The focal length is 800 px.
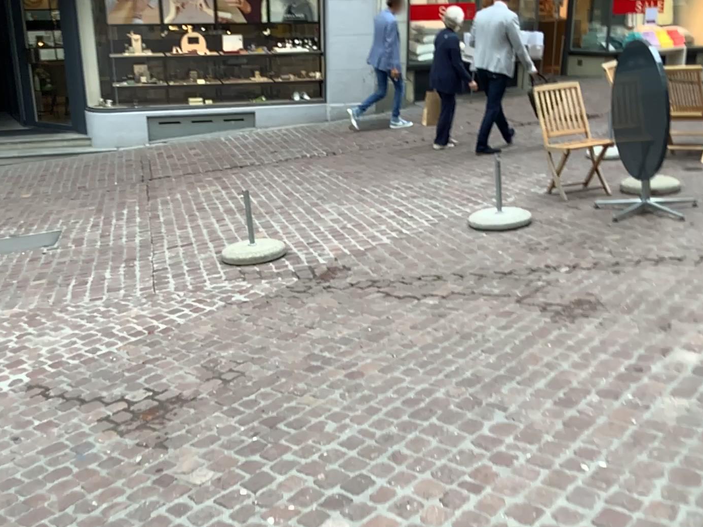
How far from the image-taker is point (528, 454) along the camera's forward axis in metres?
2.74

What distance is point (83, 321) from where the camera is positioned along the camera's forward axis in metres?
4.65

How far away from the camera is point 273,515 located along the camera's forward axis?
254cm

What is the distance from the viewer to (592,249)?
16.2ft

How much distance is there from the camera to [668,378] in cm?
319

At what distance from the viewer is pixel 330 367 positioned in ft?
11.9

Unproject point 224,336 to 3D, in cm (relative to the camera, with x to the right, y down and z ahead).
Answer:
(-66, 38, 417)

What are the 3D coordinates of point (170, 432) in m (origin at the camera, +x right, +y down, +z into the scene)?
(-0.72, 0.67, 3.19)

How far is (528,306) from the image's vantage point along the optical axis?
4127 mm

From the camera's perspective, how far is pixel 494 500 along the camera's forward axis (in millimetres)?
2511

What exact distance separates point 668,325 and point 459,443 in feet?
4.65

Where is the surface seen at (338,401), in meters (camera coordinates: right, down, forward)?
(-0.06, 0.56, 3.29)

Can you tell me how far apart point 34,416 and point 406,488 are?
69.5 inches

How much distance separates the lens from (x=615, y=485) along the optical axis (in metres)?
2.53
